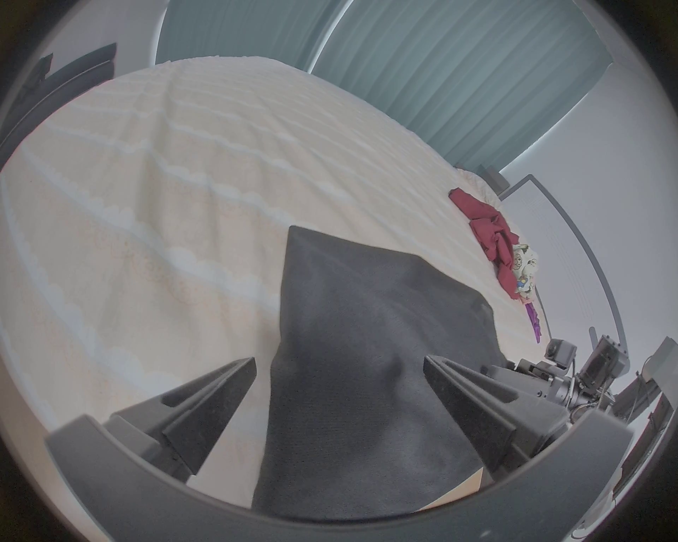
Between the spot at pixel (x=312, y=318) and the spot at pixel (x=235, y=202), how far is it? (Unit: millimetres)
Estimated: 117 mm.

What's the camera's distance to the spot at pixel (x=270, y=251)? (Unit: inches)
It's 5.3 in away.

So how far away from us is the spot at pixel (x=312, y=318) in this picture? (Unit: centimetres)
The spot at pixel (x=312, y=318) sits about 11.1 cm away.

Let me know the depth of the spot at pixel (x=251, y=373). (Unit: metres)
Somewhere near 0.084 m.

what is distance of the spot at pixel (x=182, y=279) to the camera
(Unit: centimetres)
Around 9.4 cm.

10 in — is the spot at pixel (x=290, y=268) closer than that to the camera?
Yes.

